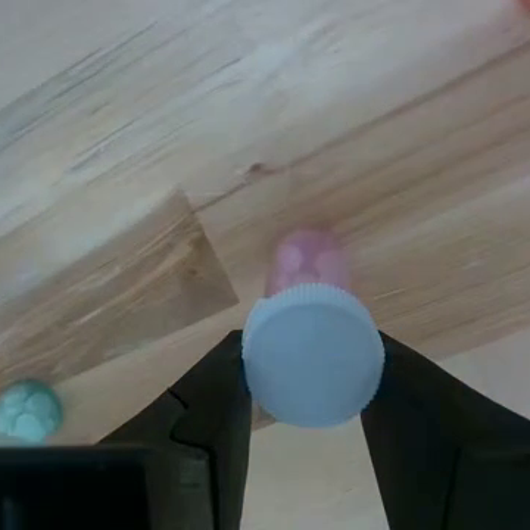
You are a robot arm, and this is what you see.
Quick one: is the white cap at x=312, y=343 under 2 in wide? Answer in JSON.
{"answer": true}
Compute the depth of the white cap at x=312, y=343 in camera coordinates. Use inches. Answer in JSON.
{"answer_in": 3.4}
